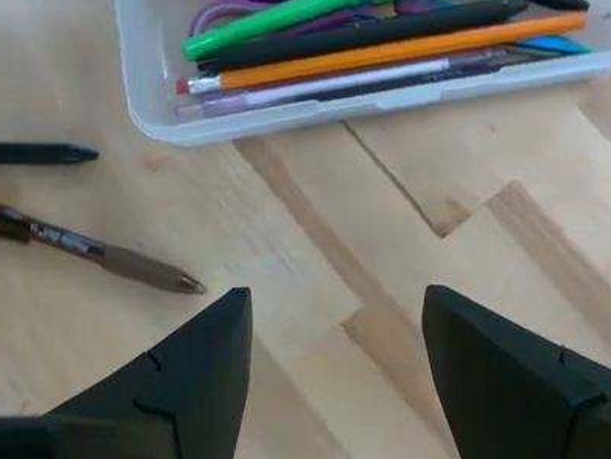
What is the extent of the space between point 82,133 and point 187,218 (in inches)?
2.54

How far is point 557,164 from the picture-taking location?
22.3 cm

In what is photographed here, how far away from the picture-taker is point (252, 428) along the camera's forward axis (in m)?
0.211

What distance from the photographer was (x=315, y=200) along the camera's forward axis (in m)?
0.224

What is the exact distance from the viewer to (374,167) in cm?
22.5

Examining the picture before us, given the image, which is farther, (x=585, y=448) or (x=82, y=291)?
(x=82, y=291)

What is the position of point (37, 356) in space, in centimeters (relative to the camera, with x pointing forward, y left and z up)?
(21.7, 11.7, -5.5)

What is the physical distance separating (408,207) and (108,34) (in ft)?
0.536

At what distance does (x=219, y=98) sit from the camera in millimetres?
226

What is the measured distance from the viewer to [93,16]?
0.241 meters

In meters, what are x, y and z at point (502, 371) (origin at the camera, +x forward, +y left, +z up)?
(0.075, -0.029, -0.021)

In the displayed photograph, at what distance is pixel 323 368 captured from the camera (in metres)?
0.214

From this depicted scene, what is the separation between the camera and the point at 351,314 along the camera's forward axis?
0.712 feet

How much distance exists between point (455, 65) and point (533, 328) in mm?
119

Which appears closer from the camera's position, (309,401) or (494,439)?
(494,439)

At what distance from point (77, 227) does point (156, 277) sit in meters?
0.045

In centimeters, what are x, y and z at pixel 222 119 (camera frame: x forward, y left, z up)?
(19.1, 3.1, 4.1)

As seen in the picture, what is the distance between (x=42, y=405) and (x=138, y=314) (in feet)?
0.183

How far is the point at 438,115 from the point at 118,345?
17.5cm

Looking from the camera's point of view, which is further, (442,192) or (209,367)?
(442,192)

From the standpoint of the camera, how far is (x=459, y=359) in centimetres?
8.9
